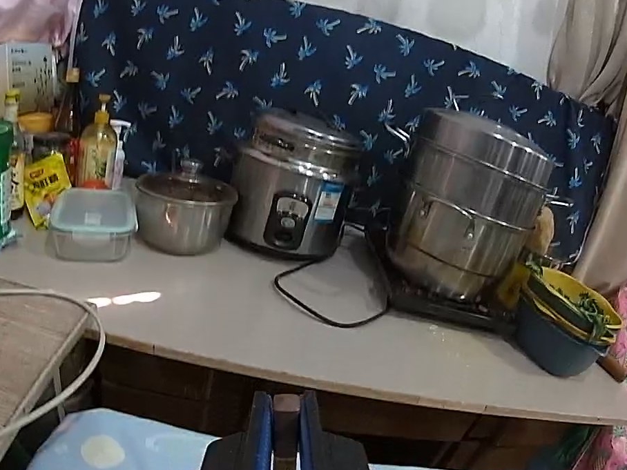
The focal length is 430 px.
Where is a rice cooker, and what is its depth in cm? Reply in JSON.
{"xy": [292, 179], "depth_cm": 73.1}
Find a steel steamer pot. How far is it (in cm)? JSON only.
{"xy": [476, 179], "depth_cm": 63.4}
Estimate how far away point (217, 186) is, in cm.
74.6
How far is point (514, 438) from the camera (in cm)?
77.4
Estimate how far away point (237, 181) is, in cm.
78.5
